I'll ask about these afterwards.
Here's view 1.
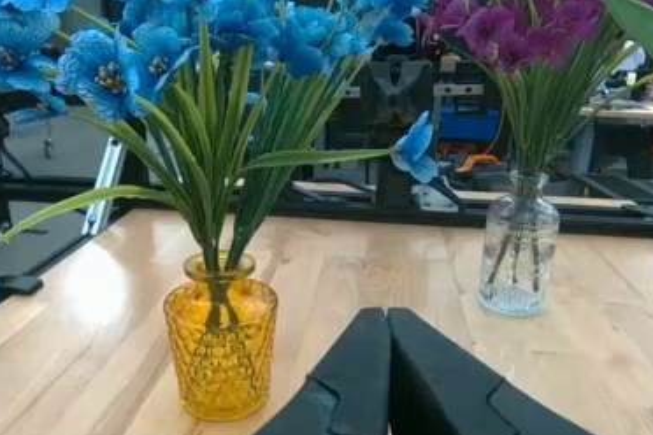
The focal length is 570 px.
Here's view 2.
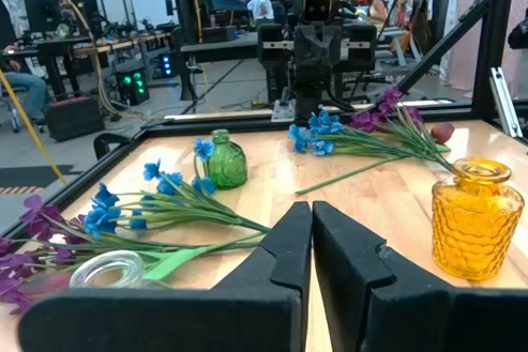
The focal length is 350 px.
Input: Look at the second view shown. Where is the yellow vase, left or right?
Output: right
